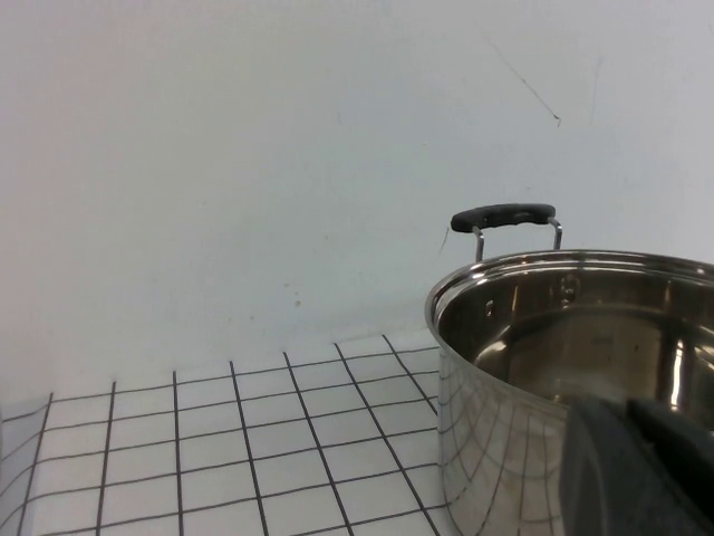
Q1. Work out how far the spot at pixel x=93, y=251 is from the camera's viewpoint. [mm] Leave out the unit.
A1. 507

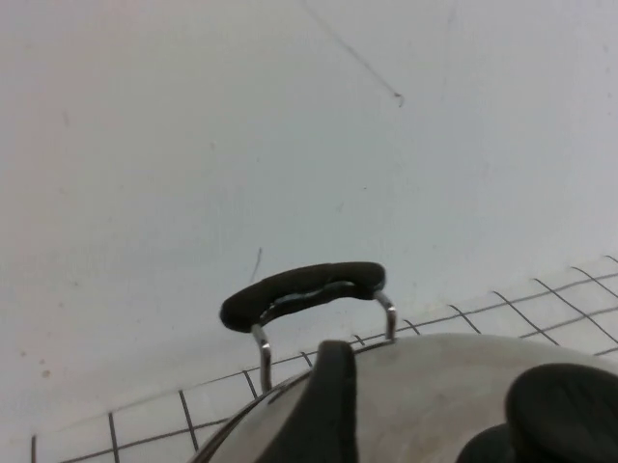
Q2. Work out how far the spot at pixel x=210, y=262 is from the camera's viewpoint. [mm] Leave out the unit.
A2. 385

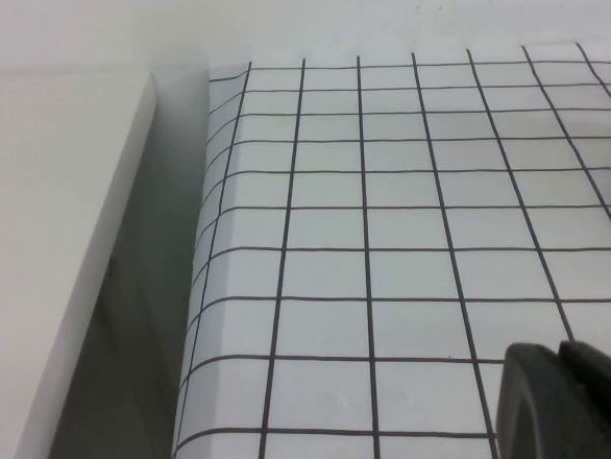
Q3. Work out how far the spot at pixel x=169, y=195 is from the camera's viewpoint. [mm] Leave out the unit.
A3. 623

